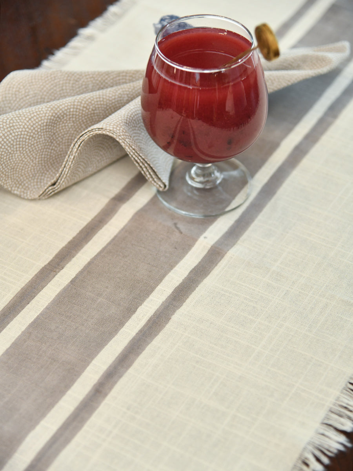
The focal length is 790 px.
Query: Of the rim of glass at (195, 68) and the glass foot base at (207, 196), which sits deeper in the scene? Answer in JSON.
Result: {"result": "glass foot base"}
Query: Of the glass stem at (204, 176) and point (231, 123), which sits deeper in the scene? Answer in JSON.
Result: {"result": "glass stem at (204, 176)"}
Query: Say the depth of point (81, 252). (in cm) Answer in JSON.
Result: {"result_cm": 52.6}
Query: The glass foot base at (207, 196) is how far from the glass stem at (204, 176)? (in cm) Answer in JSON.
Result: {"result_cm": 1.8}
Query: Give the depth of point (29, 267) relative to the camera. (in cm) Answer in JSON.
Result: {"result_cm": 51.9}
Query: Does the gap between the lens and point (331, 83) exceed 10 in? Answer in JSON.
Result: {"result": true}
